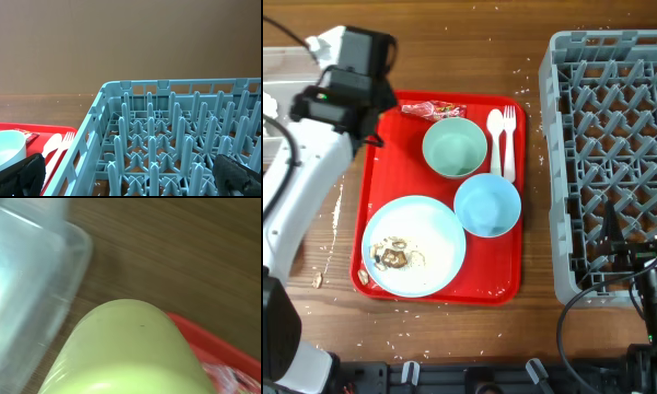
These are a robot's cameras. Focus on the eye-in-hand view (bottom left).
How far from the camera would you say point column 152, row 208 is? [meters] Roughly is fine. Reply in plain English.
Looking through the camera, point column 152, row 208 is about 0.33 meters away.

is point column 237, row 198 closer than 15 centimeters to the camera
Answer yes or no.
no

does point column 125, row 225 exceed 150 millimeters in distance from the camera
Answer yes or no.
yes

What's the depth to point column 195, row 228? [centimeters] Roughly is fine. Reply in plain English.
In this image, the depth of point column 195, row 228 is roughly 33 centimeters.

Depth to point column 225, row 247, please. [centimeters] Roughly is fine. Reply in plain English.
The z-distance from the camera to point column 225, row 247 is 33 centimeters.

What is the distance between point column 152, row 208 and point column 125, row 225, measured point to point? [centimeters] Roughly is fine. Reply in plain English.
Going straight from point column 152, row 208 to point column 125, row 225 covers 4 centimeters.

